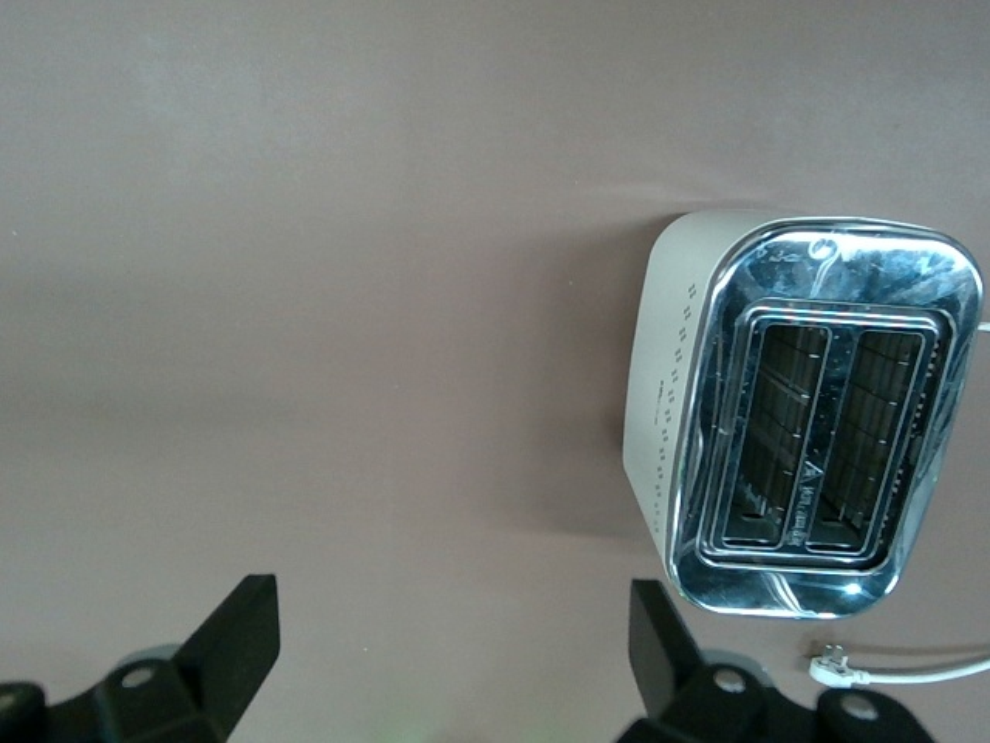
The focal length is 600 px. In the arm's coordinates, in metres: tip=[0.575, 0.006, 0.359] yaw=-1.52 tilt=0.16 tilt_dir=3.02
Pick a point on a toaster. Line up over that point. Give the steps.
Toaster: at (802, 347)
Spot straight below the gripper: (492, 331)
Gap right in the picture ≈ 0.186 m
Gap up in the picture ≈ 0.021 m (as if seen from straight overhead; perspective puts the point's pixel below the landing spot)
Picture right, in the arm's axes = (cos(yaw), sin(yaw)) = (cos(-1.52), sin(-1.52)) = (0.051, -0.999)
Picture up, in the arm's axes = (-sin(yaw), cos(yaw)) = (0.999, 0.051)
Move = gap right × picture right + gap up × picture up = 0.186 × (0.051, -0.999) + 0.021 × (0.999, 0.051) = (0.030, -0.185) m
Target = tip + move = (0.575, 0.006) + (0.030, -0.185) = (0.605, -0.179) m
Length of the move = √(0.030² + (-0.185)²) = 0.187 m
Lined up to begin with (within 0.02 m)? 0.187 ≥ 0.02, so no
